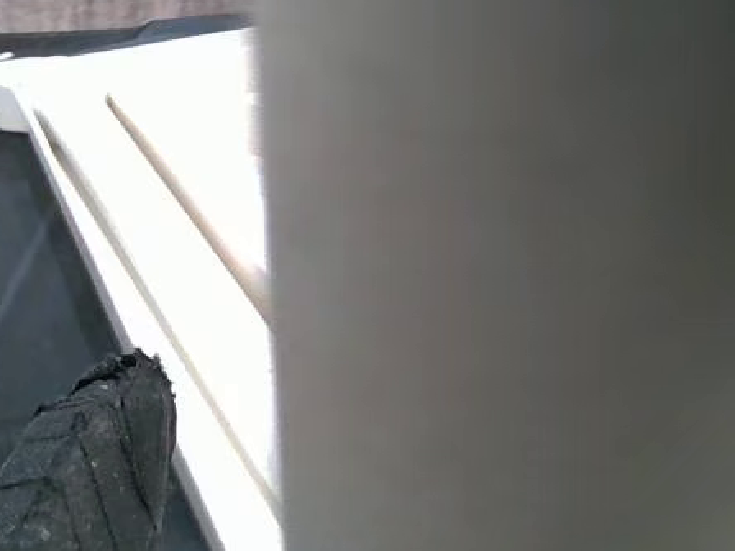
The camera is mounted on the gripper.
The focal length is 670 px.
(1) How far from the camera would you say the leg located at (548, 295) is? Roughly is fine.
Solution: 0.04 m
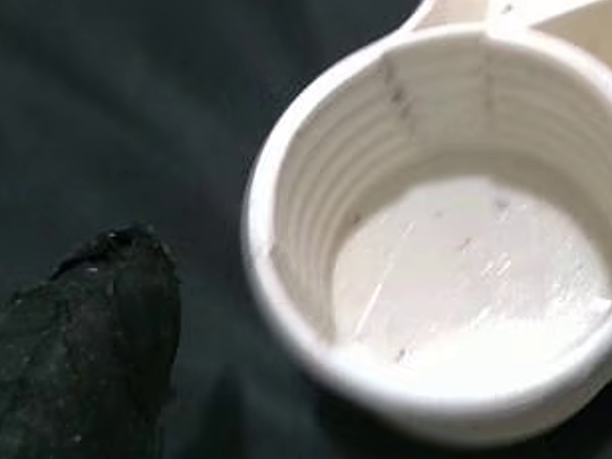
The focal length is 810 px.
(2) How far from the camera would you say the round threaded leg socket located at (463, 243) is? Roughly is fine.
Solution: 0.14 m
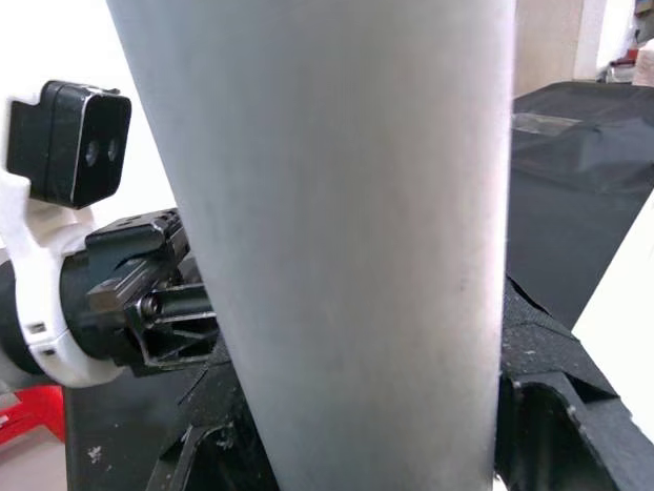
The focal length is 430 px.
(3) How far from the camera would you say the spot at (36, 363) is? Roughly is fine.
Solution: 0.16 m
